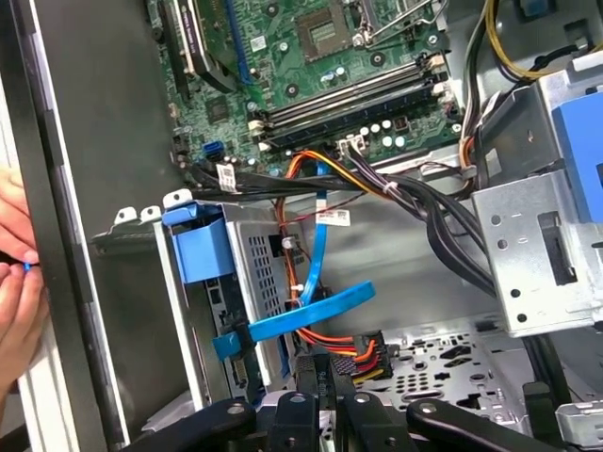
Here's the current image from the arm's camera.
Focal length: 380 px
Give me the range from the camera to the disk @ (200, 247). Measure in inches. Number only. 7.6
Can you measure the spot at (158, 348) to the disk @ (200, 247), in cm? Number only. 10.9
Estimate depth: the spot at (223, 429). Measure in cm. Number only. 9.8
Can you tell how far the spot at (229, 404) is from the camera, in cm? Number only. 11.0
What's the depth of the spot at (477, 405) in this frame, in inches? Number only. 7.3
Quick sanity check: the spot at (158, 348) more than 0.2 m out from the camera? yes
